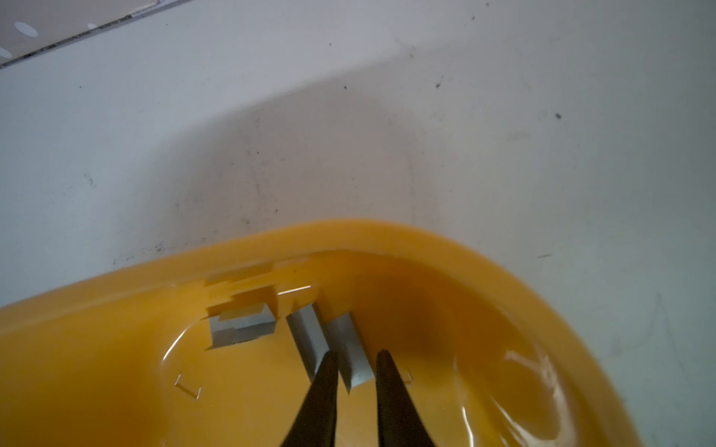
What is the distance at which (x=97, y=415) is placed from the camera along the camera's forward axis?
0.091m

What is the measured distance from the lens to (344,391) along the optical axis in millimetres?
106

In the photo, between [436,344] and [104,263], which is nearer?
[436,344]

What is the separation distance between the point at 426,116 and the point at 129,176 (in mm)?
150

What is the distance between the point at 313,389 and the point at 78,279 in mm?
142

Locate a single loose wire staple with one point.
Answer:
(188, 384)

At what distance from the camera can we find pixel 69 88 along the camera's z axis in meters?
0.137

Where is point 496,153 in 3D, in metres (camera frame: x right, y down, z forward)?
(0.059, -0.026, 0.106)

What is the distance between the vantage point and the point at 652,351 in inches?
3.78

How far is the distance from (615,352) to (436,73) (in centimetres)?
12.8

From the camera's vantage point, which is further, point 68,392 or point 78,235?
point 78,235

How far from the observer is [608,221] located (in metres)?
0.100

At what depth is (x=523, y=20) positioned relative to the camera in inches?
4.32

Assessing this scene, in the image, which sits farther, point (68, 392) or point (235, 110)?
point (235, 110)

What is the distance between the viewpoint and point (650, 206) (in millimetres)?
99

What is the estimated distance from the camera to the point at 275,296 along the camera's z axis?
10.9cm

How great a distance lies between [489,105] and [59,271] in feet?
0.735

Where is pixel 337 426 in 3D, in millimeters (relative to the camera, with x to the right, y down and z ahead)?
(-8, 82, 105)
